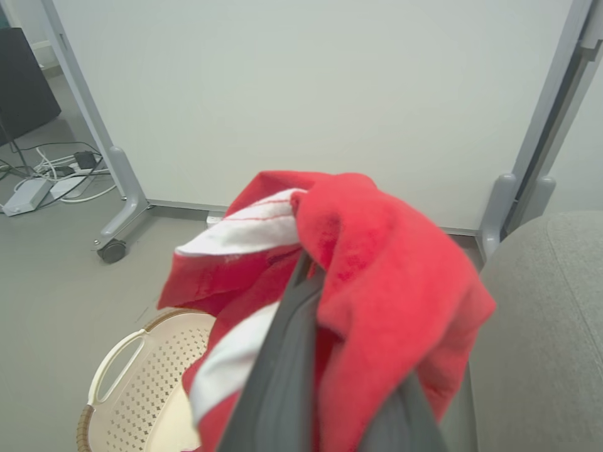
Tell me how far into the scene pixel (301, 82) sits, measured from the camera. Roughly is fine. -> Roughly 24 in from the viewpoint.
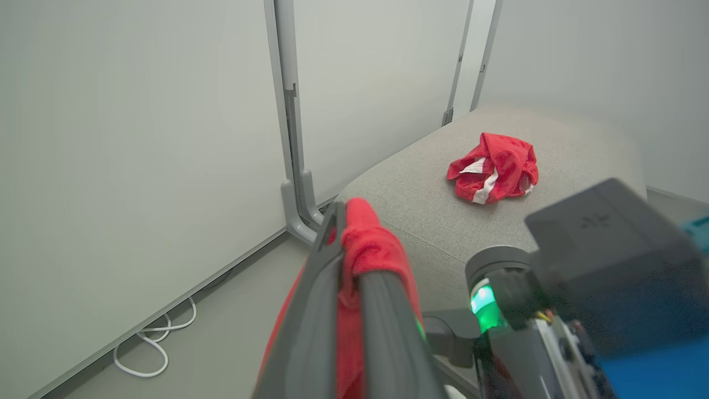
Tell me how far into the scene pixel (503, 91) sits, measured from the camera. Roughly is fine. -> Roughly 53 in from the viewpoint.
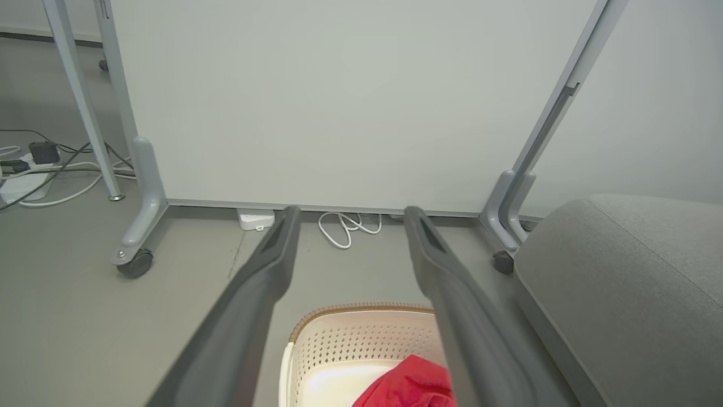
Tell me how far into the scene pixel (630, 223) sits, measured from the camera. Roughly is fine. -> Roughly 18 in from the viewpoint.
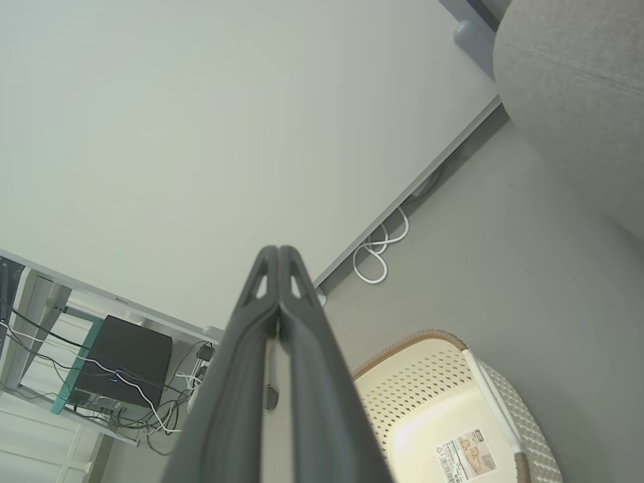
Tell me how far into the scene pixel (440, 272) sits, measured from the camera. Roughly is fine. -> Roughly 28 in from the viewpoint.
